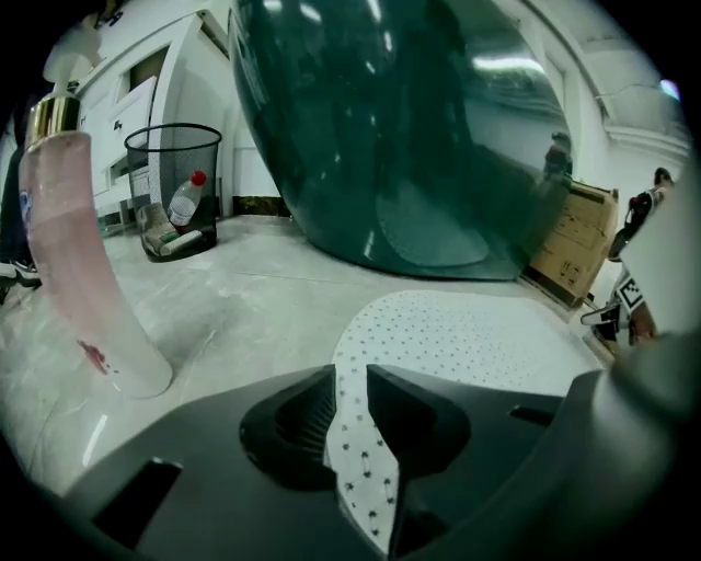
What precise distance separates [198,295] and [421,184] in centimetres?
36.4

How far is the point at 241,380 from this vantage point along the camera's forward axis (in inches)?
4.49

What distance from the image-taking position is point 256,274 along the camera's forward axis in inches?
10.39

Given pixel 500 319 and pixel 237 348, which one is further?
pixel 500 319

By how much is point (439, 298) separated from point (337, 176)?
279 millimetres

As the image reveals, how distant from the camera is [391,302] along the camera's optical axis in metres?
0.252

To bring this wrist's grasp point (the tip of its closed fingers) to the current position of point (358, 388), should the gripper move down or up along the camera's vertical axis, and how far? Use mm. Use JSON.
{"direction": "down", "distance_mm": 40}

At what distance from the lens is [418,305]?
259 mm

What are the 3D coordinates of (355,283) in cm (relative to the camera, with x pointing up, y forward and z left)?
(-0.2, 29.0, -1.0)

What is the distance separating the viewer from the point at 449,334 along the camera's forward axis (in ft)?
0.673

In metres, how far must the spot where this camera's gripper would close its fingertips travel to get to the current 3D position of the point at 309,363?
0.062

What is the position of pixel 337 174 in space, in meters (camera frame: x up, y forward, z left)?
(0.168, 0.229, 0.018)

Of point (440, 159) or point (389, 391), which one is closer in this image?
point (389, 391)

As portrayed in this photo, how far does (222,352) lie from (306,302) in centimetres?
11.8

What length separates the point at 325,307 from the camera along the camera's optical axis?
0.722ft

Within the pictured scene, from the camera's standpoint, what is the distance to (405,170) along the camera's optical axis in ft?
0.663

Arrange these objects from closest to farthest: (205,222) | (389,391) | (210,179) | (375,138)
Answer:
(389,391) → (375,138) → (210,179) → (205,222)

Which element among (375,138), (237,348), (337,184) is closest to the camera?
(237,348)

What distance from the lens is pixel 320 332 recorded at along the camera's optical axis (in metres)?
0.181

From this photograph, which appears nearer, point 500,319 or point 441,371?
point 441,371

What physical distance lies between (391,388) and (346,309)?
0.153 metres

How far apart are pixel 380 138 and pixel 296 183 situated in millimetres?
171

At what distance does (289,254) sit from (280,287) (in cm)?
13.8

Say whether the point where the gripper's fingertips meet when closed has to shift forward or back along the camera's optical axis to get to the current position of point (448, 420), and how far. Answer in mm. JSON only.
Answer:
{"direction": "back", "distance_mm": 67}

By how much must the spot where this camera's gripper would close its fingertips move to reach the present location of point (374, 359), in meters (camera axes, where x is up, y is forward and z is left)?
(-0.026, 0.048, -0.017)

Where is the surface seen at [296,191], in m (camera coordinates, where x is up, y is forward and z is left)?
(0.176, 0.286, 0.103)

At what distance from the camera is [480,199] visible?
236mm
